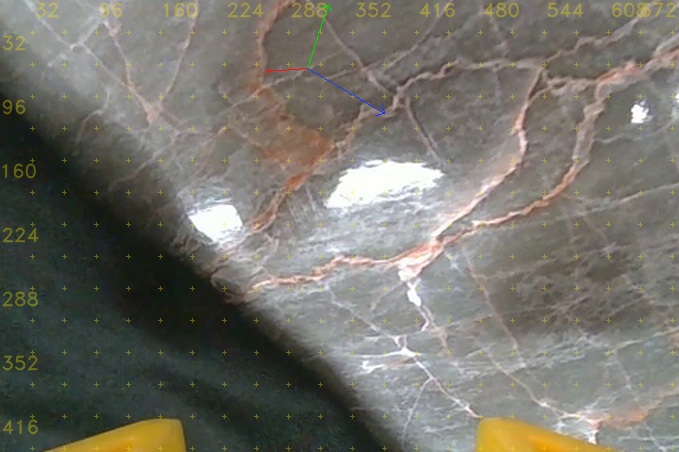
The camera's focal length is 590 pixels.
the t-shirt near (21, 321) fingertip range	0.066 meters.
